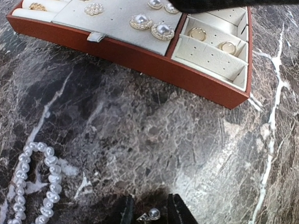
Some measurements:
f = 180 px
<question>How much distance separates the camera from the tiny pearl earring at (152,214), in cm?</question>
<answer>Around 9.3 cm</answer>
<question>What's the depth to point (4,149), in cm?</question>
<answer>Around 9.6 cm</answer>
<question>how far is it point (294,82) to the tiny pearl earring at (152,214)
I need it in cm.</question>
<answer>Around 18.7 cm</answer>
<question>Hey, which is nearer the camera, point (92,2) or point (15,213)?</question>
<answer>Point (15,213)</answer>
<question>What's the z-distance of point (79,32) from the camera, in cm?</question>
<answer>Around 10.4 cm</answer>
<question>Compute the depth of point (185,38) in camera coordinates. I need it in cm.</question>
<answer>Around 11.3 cm</answer>
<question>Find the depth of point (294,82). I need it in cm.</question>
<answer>Around 14.4 cm</answer>
